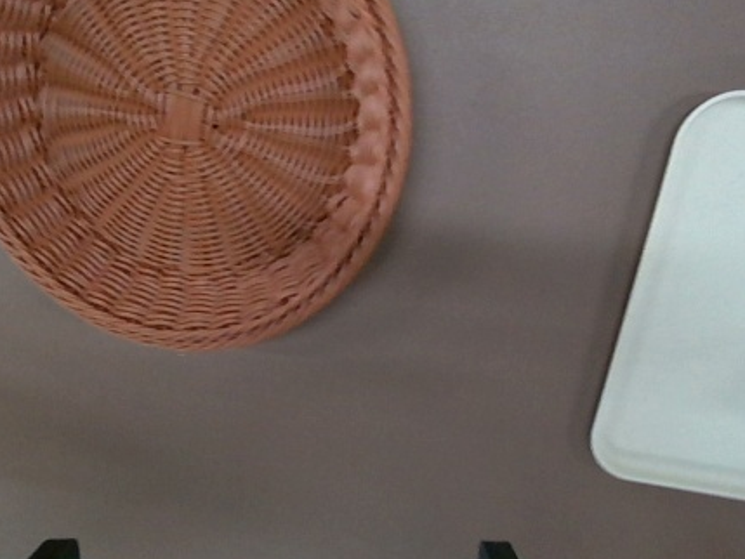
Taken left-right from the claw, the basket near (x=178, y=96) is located 88 millimetres to the left.
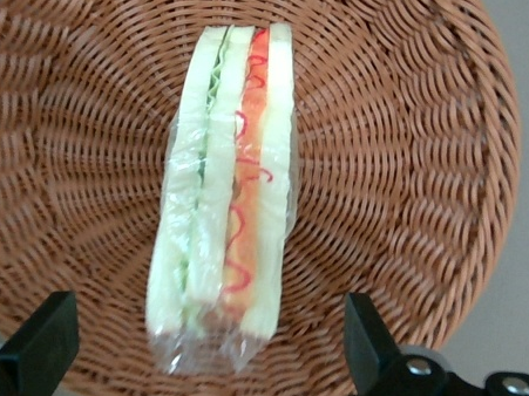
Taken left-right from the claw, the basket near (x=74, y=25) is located 84 millimetres to the left.
